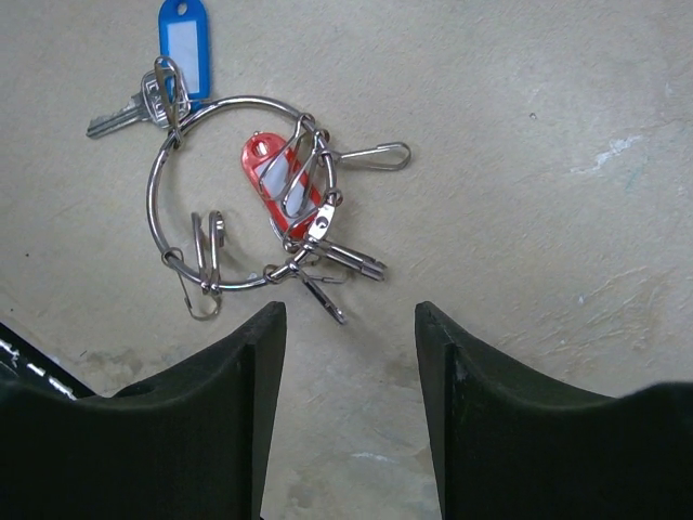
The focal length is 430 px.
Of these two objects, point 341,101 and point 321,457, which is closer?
point 341,101

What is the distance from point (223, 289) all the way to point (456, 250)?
104 millimetres

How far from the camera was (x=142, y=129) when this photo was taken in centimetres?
19.1

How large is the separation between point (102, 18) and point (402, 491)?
0.837 feet

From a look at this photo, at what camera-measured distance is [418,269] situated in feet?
0.612

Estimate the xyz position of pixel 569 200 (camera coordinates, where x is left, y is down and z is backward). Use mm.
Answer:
(-90, -27, -177)

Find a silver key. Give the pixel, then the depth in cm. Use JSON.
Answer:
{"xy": [121, 116], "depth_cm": 19.0}

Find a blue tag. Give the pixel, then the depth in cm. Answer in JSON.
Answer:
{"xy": [182, 43], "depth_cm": 18.0}

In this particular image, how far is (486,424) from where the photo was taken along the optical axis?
71 mm

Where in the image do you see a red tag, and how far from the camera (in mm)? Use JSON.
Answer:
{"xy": [279, 180], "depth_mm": 185}

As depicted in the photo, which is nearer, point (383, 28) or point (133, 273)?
point (383, 28)

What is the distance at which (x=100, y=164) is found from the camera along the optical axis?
0.640 ft

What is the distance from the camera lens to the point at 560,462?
5.2 centimetres

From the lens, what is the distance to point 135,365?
0.206 meters

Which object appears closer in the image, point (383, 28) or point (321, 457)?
point (383, 28)

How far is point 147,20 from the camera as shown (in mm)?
184

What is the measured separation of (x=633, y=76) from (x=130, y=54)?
213mm

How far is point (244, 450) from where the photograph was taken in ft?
0.303

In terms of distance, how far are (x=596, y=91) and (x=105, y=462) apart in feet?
0.653

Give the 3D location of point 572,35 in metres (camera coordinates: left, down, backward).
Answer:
(-0.088, -0.092, -0.168)

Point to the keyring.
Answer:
(162, 217)
